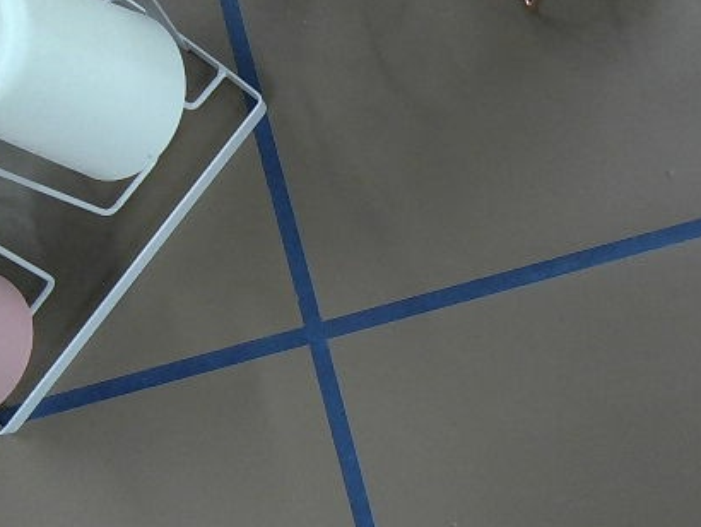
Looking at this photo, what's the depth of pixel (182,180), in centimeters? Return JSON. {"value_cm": 44.3}
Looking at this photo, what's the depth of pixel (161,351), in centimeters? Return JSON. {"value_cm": 43.0}
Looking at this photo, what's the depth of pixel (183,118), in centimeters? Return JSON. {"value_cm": 44.8}
